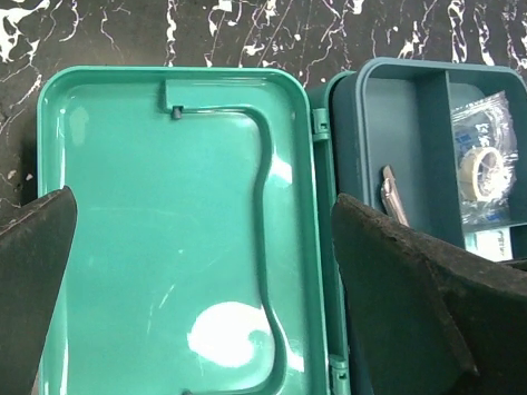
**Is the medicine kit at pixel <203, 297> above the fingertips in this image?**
no

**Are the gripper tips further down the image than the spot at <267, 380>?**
no

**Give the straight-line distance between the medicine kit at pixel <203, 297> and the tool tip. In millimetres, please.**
128

